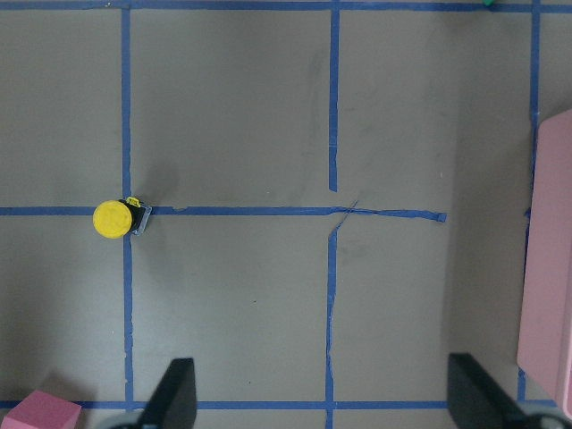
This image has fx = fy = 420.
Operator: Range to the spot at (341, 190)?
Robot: ~48.9cm
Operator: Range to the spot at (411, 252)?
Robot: ~49.5cm
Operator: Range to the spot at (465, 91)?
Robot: ~48.3cm
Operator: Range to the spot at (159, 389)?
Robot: ~12.3cm
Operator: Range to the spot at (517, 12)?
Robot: ~47.8cm
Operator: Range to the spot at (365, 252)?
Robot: ~49.4cm
